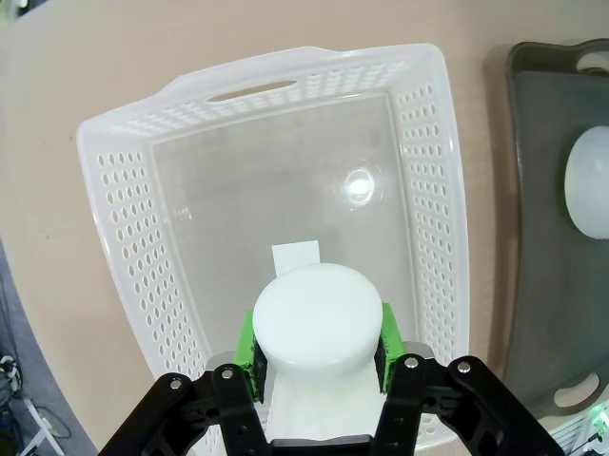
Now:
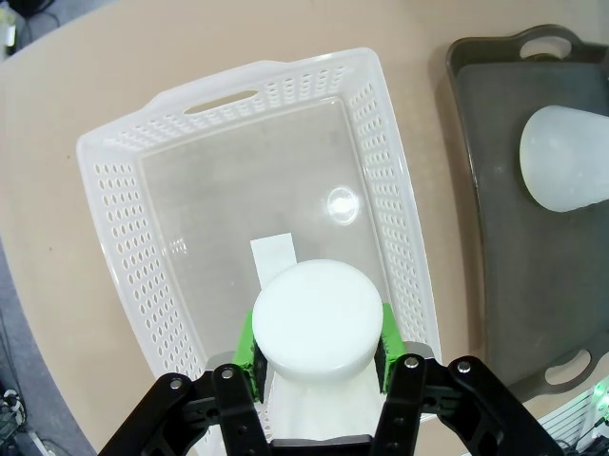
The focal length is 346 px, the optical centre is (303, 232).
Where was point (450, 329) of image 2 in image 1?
[472, 348]
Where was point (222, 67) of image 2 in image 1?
[252, 46]
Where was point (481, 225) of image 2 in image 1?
[520, 247]
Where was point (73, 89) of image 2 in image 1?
[79, 61]
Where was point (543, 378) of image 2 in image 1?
[552, 399]
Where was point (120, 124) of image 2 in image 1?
[129, 111]
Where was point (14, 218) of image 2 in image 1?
[11, 201]
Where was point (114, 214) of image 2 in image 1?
[119, 212]
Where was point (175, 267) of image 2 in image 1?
[186, 267]
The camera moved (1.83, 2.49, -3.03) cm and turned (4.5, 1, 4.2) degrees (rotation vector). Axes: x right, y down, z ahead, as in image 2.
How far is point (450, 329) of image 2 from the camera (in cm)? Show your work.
In image 1: (472, 348)
Lens distortion: too large to triangulate
Depth ≈ 31.0 cm
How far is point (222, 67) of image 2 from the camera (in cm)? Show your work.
In image 1: (252, 46)
Lens distortion: too large to triangulate
Depth ≈ 26.2 cm
